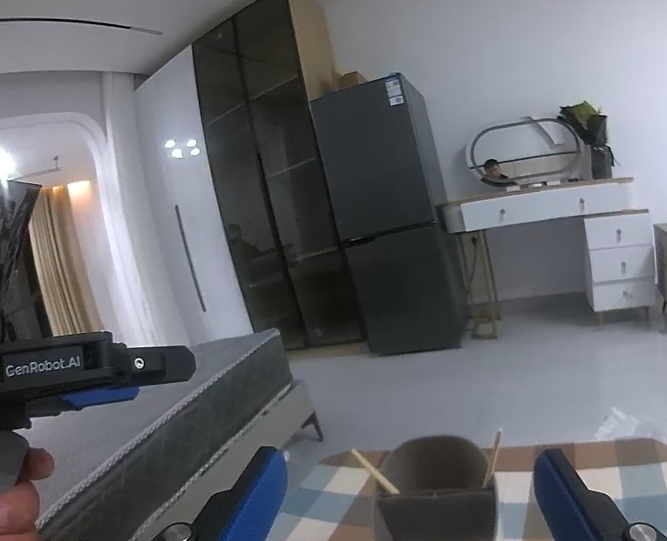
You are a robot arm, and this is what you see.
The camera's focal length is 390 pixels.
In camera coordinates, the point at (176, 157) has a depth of 252.7 centimetres.
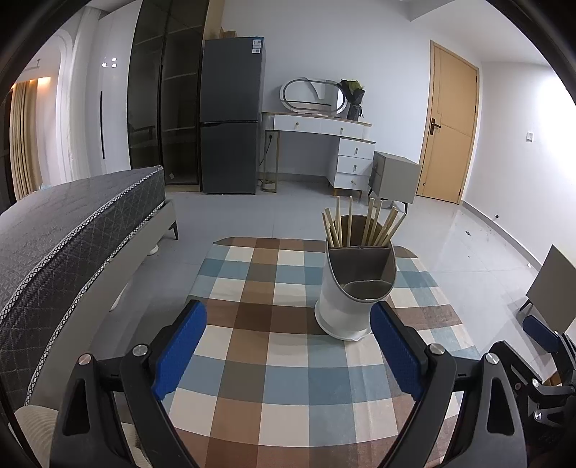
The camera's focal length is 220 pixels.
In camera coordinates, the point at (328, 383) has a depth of 27.2 centimetres.
